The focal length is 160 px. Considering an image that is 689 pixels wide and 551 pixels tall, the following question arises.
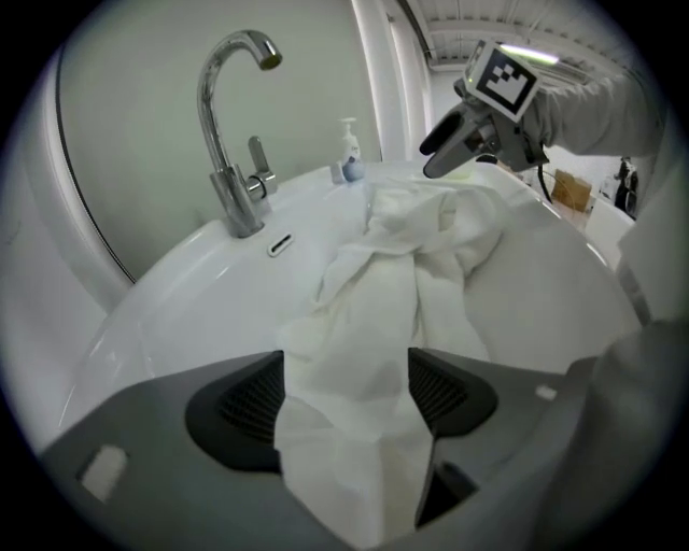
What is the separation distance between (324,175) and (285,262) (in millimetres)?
319

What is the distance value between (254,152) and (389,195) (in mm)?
280

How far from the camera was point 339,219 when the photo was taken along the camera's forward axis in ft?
1.09

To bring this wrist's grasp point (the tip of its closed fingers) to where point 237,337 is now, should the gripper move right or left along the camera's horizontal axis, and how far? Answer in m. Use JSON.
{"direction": "left", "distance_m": 0.150}

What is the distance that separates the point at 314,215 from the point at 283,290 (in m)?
0.15

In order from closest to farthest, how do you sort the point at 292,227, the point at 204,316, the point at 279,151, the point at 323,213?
the point at 204,316 → the point at 292,227 → the point at 323,213 → the point at 279,151

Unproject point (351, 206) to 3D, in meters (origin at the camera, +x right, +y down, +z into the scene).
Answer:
(0.010, -0.158, 0.358)

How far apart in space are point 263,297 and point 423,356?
20.8 cm

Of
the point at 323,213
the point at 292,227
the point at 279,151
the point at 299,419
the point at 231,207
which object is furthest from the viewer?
the point at 279,151

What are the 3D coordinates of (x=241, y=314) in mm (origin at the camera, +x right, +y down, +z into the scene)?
(-137, 54, 186)

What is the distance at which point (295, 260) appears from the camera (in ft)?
0.83

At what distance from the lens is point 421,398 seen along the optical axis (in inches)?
2.69

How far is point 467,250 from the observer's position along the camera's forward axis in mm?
201

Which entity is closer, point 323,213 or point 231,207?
point 231,207

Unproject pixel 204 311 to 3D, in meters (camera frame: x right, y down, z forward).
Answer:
(-0.166, 0.044, 0.148)

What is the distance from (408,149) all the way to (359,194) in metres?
1.13

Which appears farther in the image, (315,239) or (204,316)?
(315,239)

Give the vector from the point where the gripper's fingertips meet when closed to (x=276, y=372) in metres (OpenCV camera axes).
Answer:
(-0.044, -0.004, -0.040)

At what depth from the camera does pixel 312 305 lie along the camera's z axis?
8.84 inches

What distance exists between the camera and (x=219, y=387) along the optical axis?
0.04 metres

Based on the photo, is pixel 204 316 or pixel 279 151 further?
pixel 279 151

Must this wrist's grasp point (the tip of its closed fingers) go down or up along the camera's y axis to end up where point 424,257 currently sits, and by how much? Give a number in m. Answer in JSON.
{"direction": "up", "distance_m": 0.078}

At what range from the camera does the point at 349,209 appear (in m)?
0.35

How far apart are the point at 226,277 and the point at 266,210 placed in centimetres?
16.3

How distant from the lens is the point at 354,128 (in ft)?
2.34

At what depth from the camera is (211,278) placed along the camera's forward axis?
0.554ft

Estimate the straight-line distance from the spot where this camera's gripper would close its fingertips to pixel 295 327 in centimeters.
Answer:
12.0
